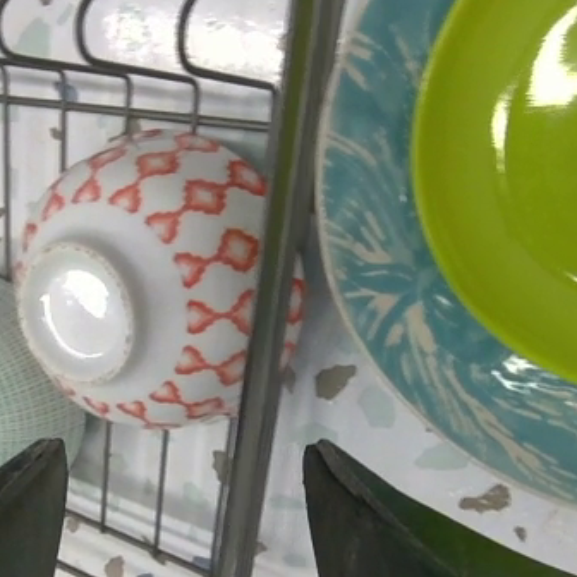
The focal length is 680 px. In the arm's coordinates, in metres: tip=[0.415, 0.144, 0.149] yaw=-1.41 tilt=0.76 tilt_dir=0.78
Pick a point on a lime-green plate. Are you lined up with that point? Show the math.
Lime-green plate: pixel (570, 129)
Going straight down, the gripper lands at: (228, 420)
Gap right in the picture ≈ 0.067 m
Gap up in the picture ≈ 0.073 m
Picture right, in the arm's axes = (cos(yaw), sin(yaw)) = (cos(-1.41), sin(-1.41)) = (0.160, -0.987)
Picture up, in the arm's axes = (-sin(yaw), cos(yaw)) = (0.987, 0.160)
Move = gap right × picture right + gap up × picture up = 0.067 × (0.160, -0.987) + 0.073 × (0.987, 0.160) = (0.083, -0.054) m
Target = tip + move = (0.415, 0.144) + (0.083, -0.054) = (0.498, 0.090) m
Length of the move = √(0.083² + (-0.054)²) = 0.099 m
Lined up (within 0.02 m)? 0.099 ≥ 0.02, so no
